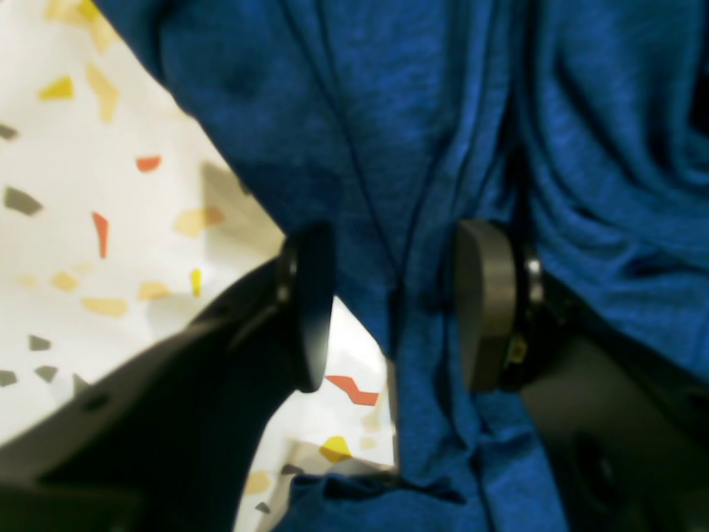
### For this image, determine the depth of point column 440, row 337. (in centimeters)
About 13.2 centimeters from the camera.

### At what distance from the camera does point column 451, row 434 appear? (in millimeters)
Somewhere near 143 millimeters.

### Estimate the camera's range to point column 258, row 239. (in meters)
About 0.128 meters from the camera.

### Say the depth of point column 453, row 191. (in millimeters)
I'd say 117 millimeters.

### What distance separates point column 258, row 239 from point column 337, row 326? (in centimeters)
Around 3.8 centimeters.

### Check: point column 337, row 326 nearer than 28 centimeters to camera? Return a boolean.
True

